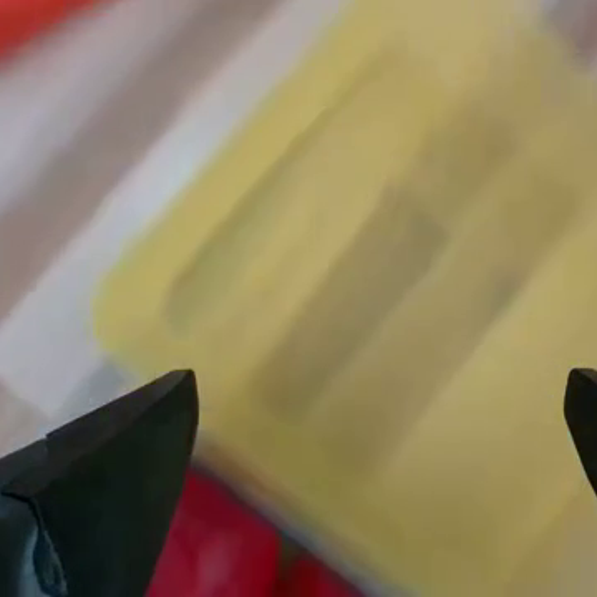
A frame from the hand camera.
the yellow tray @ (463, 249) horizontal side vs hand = right
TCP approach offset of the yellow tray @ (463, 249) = 15 cm
